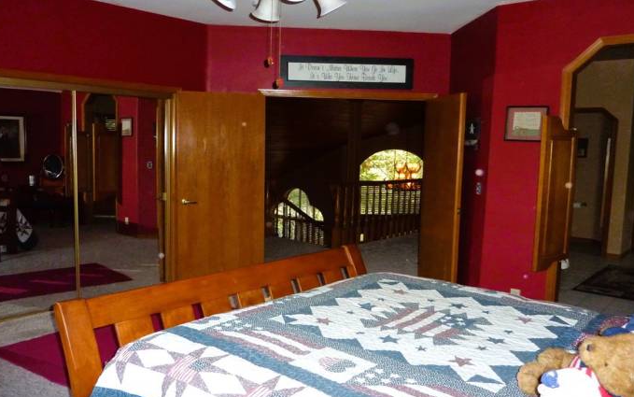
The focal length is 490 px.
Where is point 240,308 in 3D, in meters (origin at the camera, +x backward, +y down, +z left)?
(-2.06, 0.45, 0.32)

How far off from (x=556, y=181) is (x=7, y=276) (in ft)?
16.8

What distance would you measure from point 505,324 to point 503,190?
90.1 inches

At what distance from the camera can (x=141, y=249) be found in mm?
6346

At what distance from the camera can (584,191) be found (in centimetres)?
712

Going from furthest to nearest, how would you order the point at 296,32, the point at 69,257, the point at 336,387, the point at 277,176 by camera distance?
the point at 277,176 > the point at 69,257 > the point at 296,32 > the point at 336,387

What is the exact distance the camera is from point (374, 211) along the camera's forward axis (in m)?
8.11

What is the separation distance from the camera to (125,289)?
4783 mm

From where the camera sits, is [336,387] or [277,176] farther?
[277,176]

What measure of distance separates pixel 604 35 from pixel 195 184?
3.46m

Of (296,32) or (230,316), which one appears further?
(296,32)

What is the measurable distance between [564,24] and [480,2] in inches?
25.4

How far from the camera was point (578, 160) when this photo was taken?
715 cm

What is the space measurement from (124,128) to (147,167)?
0.66m

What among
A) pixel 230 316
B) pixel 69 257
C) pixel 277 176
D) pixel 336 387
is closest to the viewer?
pixel 336 387

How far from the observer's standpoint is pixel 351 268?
8.81 ft

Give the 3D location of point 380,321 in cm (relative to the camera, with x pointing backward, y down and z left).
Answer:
(-189, 47, -24)

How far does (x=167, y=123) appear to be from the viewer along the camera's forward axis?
447cm

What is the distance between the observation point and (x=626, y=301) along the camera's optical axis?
4575 millimetres

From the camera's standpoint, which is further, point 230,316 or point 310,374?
point 230,316

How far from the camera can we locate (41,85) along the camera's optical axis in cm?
378

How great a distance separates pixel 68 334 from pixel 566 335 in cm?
169

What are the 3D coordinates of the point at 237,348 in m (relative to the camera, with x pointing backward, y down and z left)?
(-1.58, 0.48, 0.25)
